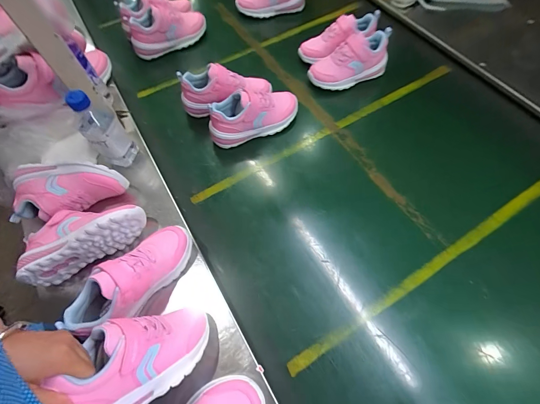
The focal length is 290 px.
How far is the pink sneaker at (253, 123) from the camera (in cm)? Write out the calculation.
Edges: (208, 128), (297, 99)
Real size across the line of sight: about 20.8 cm
Apparent size = sqrt((297 - 208)^2 + (128 - 99)^2) = 94 px
Depth = focal length * real size / apparent size = 290 * 20.8 / 94 = 64.2 cm
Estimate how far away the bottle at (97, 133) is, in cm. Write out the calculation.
Edges: (68, 91), (132, 164)
Real size across the line of sight: about 18.1 cm
Apparent size = sqrt((132 - 68)^2 + (164 - 91)^2) = 97 px
Depth = focal length * real size / apparent size = 290 * 18.1 / 97 = 54.1 cm
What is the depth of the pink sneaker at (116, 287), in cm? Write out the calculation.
Edges: (55, 324), (192, 244)
Real size across the line of sight: about 24.0 cm
Apparent size = sqrt((192 - 55)^2 + (324 - 244)^2) = 159 px
Depth = focal length * real size / apparent size = 290 * 24.0 / 159 = 43.8 cm
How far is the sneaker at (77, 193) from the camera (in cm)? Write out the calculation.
Edges: (13, 189), (129, 186)
Real size across the line of sight: about 20.7 cm
Apparent size = sqrt((129 - 13)^2 + (189 - 186)^2) = 116 px
Depth = focal length * real size / apparent size = 290 * 20.7 / 116 = 51.8 cm
